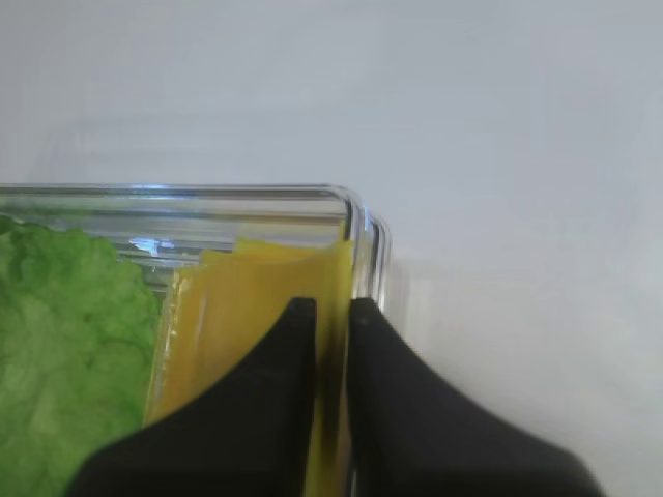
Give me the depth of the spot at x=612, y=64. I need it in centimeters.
Roughly 18.1 centimeters from the viewpoint.

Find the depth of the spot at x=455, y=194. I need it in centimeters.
Somewhere near 19.0 centimeters.

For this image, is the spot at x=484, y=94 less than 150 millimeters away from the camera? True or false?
false

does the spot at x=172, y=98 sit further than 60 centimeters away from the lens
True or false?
false

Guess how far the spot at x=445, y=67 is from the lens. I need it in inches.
It's about 8.1 inches away.

